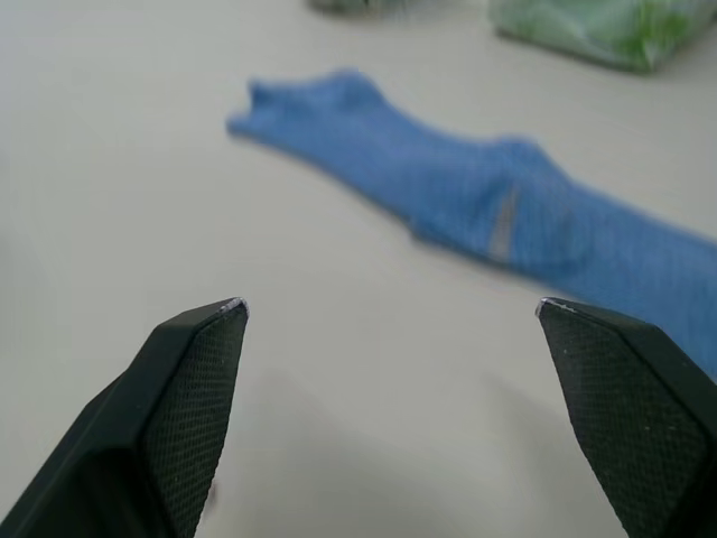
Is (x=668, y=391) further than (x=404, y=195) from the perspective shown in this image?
No

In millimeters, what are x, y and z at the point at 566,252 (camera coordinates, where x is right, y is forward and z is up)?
(91, 190, 7)

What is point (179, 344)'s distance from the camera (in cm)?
7.1

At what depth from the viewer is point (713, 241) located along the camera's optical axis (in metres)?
0.194

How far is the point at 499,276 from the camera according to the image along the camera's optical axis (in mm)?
187

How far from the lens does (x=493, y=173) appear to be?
0.724 feet

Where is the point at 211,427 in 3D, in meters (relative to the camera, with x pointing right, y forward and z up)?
(-0.027, 0.079, -0.029)

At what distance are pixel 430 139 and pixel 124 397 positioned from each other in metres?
0.220

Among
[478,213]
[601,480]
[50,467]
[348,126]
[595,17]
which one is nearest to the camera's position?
[50,467]

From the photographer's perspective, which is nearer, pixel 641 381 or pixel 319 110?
pixel 641 381

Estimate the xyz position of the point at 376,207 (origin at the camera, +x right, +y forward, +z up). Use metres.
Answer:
(0.010, 0.216, 0.030)

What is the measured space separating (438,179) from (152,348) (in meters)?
0.176

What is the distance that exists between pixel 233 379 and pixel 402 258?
0.112 metres

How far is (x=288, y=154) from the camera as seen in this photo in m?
0.247

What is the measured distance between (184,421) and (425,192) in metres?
0.171

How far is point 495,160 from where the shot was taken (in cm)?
22.9

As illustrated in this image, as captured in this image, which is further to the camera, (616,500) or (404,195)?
(404,195)

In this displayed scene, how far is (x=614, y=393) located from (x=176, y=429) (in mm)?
71

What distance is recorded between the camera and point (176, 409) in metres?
0.065

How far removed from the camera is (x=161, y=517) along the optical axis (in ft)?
0.203

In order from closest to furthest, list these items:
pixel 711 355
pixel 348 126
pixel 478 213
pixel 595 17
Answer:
pixel 711 355 → pixel 478 213 → pixel 348 126 → pixel 595 17

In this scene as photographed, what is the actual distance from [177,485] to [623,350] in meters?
0.073

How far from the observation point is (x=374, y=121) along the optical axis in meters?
0.261
